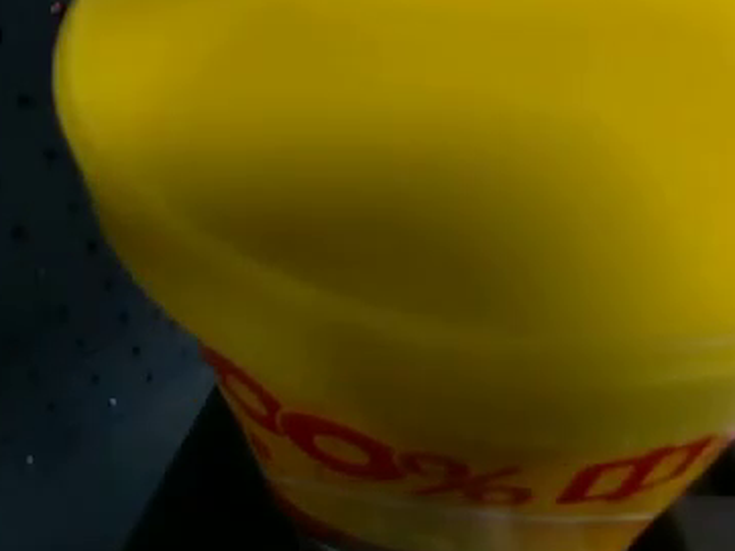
Behind point (13,110), at a greater camera distance, sits point (102,275), by 6.5 cm.
Comparing how far point (72,491) and point (15,240) are from the camera, the farther is point (72,491).
The camera sees point (9,527) at a depth of 33.3 cm.
The scene depth at point (117,381) is 37.2 cm.
distance from point (102,275) to point (72,491) is roughly 11.6 cm
In the real scene, point (23,222) and point (15,240) are separated by 0.9 cm, point to point.
Seen from the camera, point (23,222) lies at a depth of 29.6 cm.
